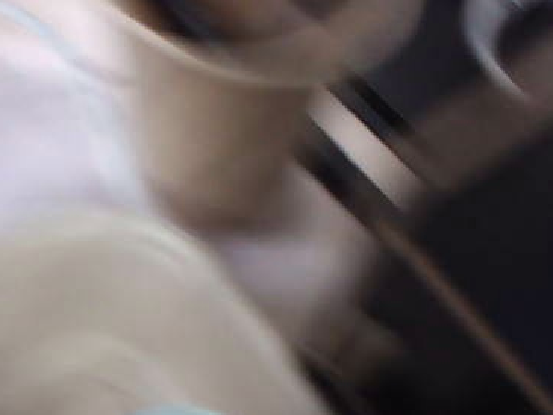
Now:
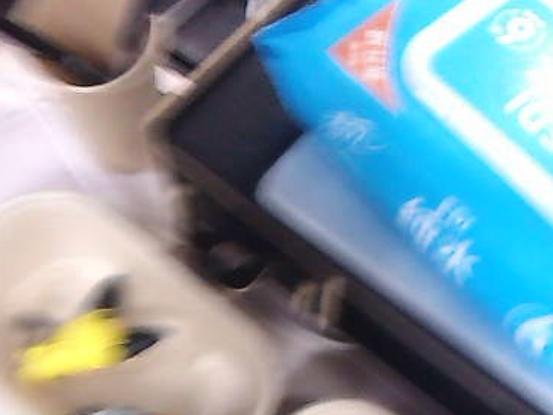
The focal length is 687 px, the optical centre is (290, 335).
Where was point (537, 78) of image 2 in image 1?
out of view
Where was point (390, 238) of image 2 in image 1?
out of view
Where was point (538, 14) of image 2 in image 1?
out of view
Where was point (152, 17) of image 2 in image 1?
out of view
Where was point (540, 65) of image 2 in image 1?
out of view
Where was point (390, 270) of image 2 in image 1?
out of view
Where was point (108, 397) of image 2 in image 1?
out of view
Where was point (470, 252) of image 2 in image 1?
out of view
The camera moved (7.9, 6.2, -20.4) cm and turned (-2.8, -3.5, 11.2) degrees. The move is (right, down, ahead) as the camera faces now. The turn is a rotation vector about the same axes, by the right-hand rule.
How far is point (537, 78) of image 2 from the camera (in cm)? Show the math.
In image 1: out of view, so can't triangulate
Depth ≈ 25.8 cm
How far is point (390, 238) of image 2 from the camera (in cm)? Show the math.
In image 1: out of view, so can't triangulate
Depth ≈ 29.0 cm
